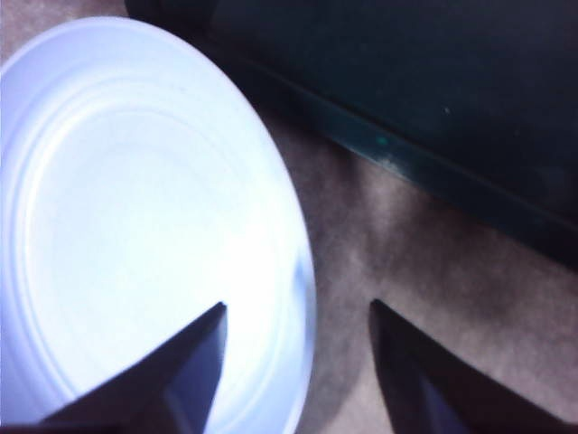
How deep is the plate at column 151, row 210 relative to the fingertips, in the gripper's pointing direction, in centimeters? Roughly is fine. The remaining forward travel before the fingers are even with the plate at column 151, row 210 is 6 centimeters.
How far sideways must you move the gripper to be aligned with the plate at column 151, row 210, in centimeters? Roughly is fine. The arm's lateral step to align the jaws with the plate at column 151, row 210 is 6 centimeters to the left.
